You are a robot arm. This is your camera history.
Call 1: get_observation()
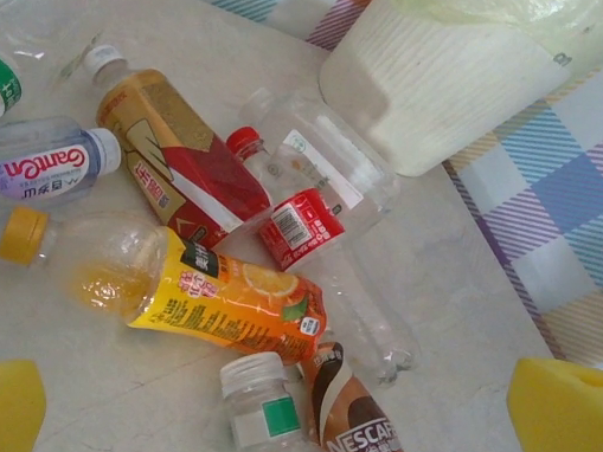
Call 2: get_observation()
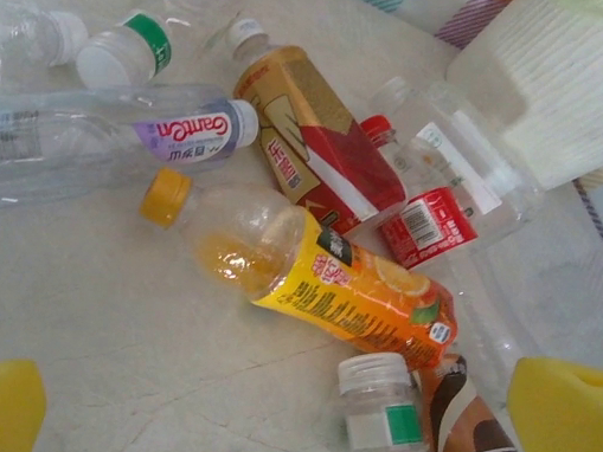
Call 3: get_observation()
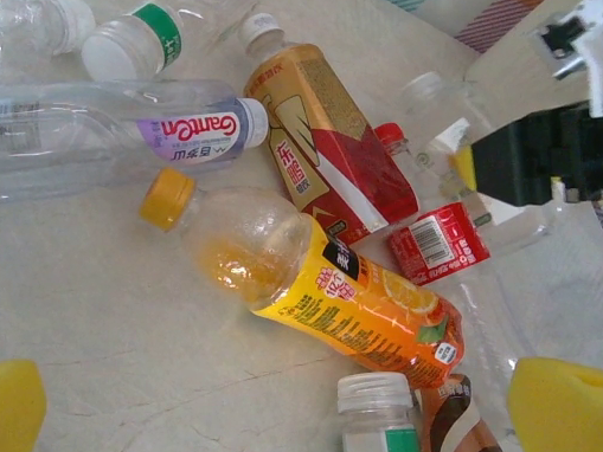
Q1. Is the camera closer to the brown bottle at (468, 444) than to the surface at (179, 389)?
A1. no

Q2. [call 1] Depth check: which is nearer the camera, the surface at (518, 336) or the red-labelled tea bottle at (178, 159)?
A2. red-labelled tea bottle at (178, 159)

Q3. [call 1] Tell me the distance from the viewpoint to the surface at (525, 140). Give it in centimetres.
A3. 74.7

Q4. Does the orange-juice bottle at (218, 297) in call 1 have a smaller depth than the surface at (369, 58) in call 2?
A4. yes

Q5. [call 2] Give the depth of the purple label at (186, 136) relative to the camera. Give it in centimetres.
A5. 25.4

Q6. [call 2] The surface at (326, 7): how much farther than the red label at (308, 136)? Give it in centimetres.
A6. 21.7

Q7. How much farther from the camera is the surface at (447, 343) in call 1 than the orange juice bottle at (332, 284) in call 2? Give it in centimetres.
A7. 24.1

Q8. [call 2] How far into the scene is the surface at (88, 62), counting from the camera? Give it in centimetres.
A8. 26.1

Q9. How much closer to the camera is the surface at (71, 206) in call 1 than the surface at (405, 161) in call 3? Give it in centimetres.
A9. 8.8

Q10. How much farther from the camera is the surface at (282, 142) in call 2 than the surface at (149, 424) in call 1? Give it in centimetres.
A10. 4.7

